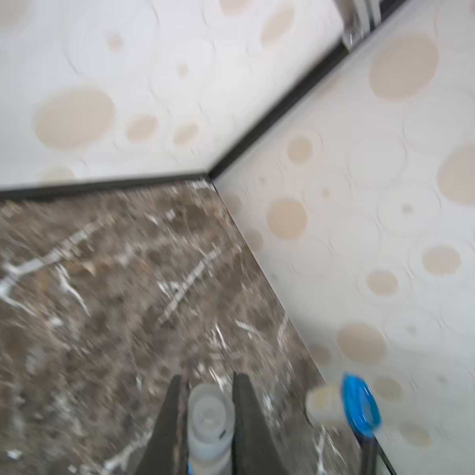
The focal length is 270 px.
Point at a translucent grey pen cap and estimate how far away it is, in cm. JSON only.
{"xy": [210, 413], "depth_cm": 7.3}
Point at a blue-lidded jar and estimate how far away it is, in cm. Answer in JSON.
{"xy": [361, 405], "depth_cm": 48.0}
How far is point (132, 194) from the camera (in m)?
0.489
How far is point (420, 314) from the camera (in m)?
0.565
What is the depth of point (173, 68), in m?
0.361
